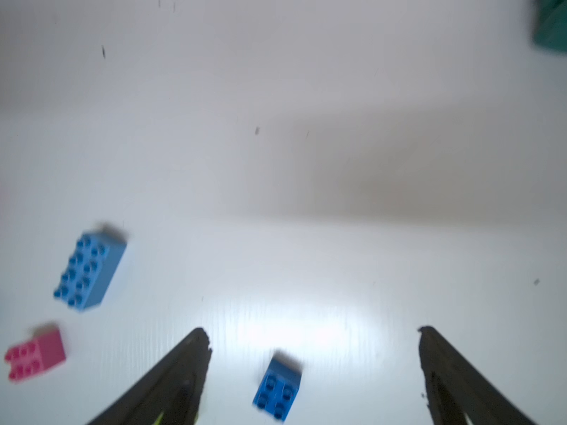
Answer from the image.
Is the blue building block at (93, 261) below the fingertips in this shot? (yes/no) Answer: No.
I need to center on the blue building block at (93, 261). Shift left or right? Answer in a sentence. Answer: To center on the blue building block at (93, 261), the arm must translate left.
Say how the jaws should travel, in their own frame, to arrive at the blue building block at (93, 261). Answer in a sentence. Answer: The hand-frame displacement from the fingertips to the blue building block at (93, 261) is 20.8 centimeters left, 5.7 centimeters down and 12.0 centimeters forward.
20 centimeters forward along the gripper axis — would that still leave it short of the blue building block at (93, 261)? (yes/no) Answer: No.
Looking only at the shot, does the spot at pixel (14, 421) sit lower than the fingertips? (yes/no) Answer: Yes.
